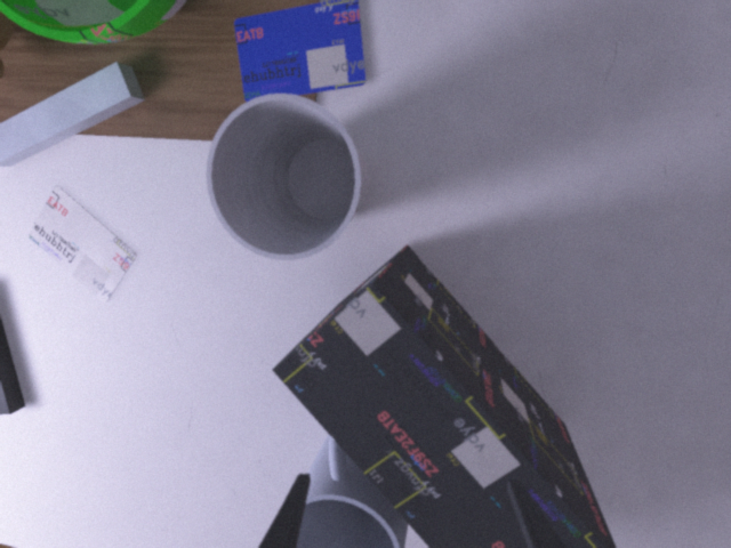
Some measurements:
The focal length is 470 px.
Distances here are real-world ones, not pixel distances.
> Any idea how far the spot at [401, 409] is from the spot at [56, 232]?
Roughly 329 mm.
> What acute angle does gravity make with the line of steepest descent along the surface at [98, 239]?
Roughly 90°.
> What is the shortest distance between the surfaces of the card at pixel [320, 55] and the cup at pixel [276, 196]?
Roughly 28 mm.
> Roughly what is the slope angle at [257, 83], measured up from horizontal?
Roughly 0°.
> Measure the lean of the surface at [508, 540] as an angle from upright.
Roughly 90°.
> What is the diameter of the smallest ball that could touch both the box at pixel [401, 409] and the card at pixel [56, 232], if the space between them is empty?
Roughly 167 mm.
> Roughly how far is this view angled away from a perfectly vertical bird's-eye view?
Roughly 16°.
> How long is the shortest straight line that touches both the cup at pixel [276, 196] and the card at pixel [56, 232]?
Roughly 137 mm.
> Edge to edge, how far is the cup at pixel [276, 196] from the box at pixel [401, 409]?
Roughly 28 mm.
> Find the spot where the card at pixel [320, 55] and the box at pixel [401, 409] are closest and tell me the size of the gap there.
Roughly 109 mm.
